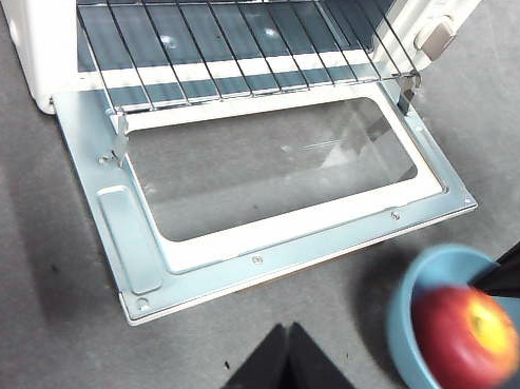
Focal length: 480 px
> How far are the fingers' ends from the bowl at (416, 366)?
approx 20.4 centimetres
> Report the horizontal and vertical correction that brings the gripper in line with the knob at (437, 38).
The move is 13.2 centimetres right and 7.3 centimetres up.
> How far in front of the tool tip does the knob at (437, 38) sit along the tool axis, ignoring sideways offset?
35.7 centimetres ahead.
